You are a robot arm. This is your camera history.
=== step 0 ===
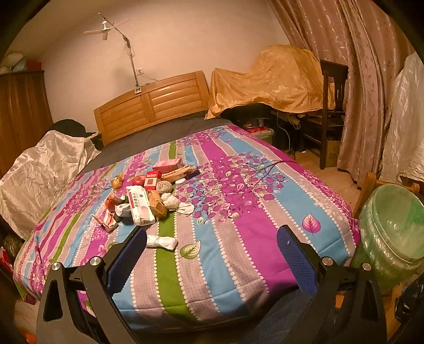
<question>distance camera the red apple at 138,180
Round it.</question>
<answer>22 in</answer>
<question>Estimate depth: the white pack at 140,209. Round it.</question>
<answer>16 in</answer>
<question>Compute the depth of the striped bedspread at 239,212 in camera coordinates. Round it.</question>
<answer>15 in</answer>
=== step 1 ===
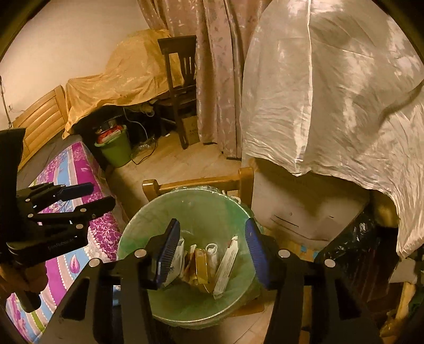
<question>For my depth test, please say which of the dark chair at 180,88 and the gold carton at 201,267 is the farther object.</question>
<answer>the dark chair</answer>
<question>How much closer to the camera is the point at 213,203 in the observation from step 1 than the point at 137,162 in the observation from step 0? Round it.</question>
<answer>23 in</answer>
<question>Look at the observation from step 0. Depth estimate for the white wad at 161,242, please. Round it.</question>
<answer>13 in</answer>
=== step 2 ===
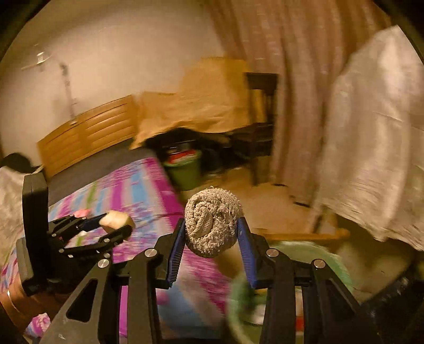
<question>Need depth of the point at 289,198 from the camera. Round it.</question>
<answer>48 in</answer>
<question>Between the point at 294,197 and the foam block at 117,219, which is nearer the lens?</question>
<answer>the foam block at 117,219</answer>
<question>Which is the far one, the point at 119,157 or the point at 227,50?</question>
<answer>the point at 227,50</answer>
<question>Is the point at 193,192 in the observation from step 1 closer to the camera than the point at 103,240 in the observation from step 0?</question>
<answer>yes</answer>
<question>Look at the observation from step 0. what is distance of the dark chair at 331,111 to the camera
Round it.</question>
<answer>40 in</answer>
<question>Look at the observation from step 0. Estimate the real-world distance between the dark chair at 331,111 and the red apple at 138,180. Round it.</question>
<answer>59 in</answer>
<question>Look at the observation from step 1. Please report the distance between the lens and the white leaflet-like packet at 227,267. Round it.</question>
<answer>11 in</answer>
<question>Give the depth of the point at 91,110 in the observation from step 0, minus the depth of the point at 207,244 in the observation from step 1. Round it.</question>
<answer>50 in</answer>
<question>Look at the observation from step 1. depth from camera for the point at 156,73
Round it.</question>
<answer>44 in</answer>
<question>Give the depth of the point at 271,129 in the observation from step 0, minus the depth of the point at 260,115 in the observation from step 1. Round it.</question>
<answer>43 in</answer>
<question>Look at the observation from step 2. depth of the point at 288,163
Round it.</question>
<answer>48 in</answer>
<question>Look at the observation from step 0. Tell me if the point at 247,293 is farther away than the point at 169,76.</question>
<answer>no</answer>
